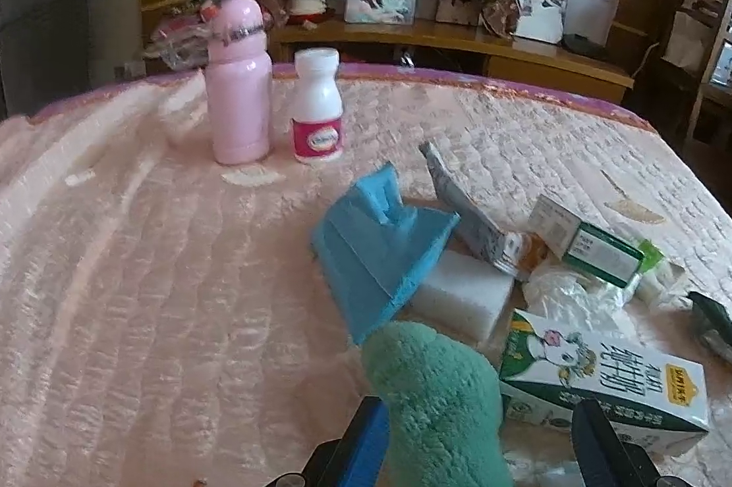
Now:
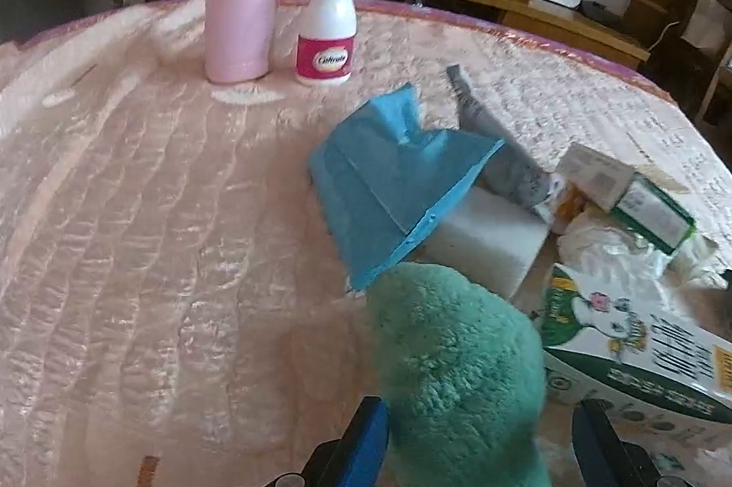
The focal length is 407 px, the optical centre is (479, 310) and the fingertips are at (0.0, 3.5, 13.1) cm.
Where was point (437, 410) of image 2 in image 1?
[414, 432]
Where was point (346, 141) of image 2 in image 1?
[340, 219]
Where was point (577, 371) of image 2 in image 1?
[533, 396]
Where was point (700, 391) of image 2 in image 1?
[648, 404]
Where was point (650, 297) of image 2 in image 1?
[606, 328]
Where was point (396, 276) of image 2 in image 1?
[380, 333]
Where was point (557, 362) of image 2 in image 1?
[514, 391]
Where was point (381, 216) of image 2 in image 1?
[371, 283]
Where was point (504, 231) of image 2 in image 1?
[472, 286]
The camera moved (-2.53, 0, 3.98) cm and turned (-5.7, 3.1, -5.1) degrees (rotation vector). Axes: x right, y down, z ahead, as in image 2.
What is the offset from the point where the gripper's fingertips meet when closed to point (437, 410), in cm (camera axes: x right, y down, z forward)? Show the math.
Match in image 1: (414, 432)
Lens distortion: small
Corrected for the turn = (414, 432) rotated by (5.7, -3.1, 5.1) degrees = (384, 383)
Disparity in x = 384 - 437 = -53 px
Pixels from centre = 384 - 479 = -95 px
Depth = (focal length * move right - pixels from centre * move ahead) / disparity = (407 * (-2.53) - (-95) * 3.98) / (-53) = (-1029.71 - (-378.1)) / (-53) = -651.61 / (-53) = 12.3 cm
Right of the camera = (x - centre x) * depth / focal length = (437 - 479) * 12.3 / 407 = -1.3 cm
Down from the camera = (y - centre y) * depth / focal length = (410 - 310) * 12.3 / 407 = 3.0 cm
Offset = (right, down, depth) - fingertips = (-1.3, 3.0, 12.3) - (0.0, 3.5, 13.1) = (-1.3, -0.5, -0.8) cm
Would closing now pinch that exact spot? yes
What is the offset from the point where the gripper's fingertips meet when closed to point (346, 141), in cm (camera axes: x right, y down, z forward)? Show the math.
Match in image 1: (340, 219)
Lens distortion: too large to triangulate
Depth by eye ~ 19.2 cm
Right of the camera ~ -7.0 cm
Down from the camera ~ -8.9 cm
Offset = (right, down, depth) - fingertips = (-7.0, -8.9, 19.2) - (0.0, 3.5, 13.1) = (-7.0, -12.4, 6.1) cm
Would closing now pinch that exact spot? no
